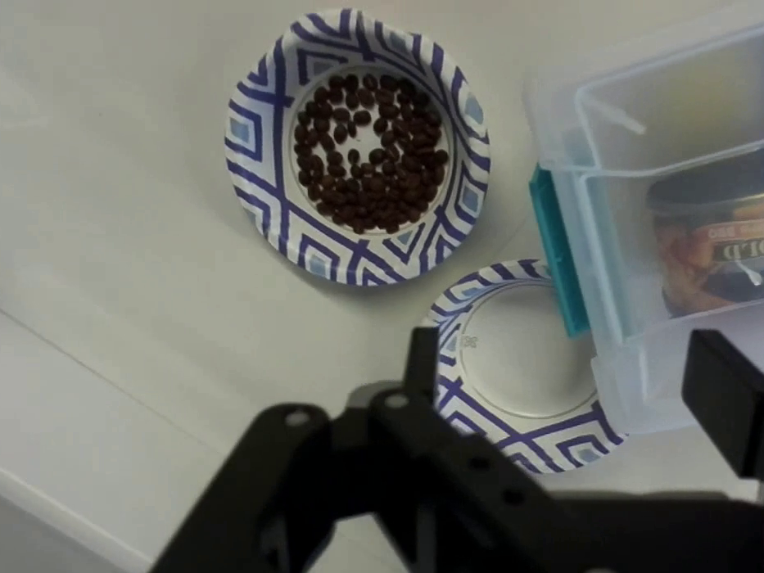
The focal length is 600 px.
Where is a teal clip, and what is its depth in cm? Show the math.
Pixel: (558, 250)
Edges: (535, 167), (579, 335)
Span in pixels = √((579 − 535)² + (335 − 167)²) = 174 px
Actual span ≈ 7.9 cm
Distance from the camera = focal length × actual span / span in pixels = 600 × 7.9 / 174 = 27.2 cm
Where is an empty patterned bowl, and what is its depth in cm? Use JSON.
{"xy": [528, 352], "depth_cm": 40.7}
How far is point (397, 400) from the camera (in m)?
0.120
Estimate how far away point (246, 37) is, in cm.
35.3
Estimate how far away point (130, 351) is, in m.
0.443
